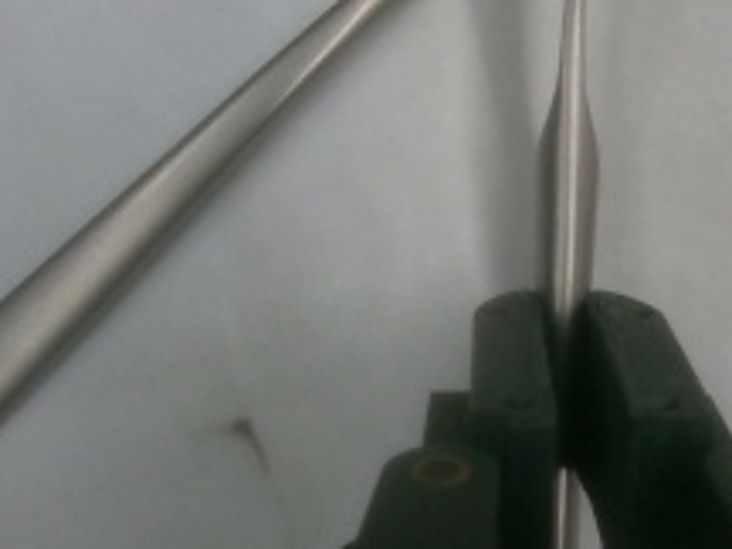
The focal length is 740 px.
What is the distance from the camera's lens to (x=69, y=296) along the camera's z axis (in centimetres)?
12.4

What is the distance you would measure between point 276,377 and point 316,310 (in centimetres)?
1.3

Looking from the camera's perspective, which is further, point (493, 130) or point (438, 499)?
point (493, 130)

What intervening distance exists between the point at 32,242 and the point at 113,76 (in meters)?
0.03

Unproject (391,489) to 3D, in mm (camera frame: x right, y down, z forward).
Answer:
(2, 19, 65)

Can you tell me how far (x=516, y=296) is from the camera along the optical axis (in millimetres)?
106

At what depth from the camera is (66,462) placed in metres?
0.12

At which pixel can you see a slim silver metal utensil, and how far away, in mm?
(567, 150), 114 mm

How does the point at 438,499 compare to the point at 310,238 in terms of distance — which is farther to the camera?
the point at 310,238

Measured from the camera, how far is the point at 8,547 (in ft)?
0.41

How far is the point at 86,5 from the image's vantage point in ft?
0.41

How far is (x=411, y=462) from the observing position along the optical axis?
0.225ft

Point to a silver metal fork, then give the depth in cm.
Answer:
[123, 252], 12.4 cm

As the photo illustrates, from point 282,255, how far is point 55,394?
0.137 ft

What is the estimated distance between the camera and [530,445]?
0.226 ft

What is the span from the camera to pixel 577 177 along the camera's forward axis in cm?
11.0

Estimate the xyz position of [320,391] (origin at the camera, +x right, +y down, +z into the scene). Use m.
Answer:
(-0.007, 0.019, 0.122)

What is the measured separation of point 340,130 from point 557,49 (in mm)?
38
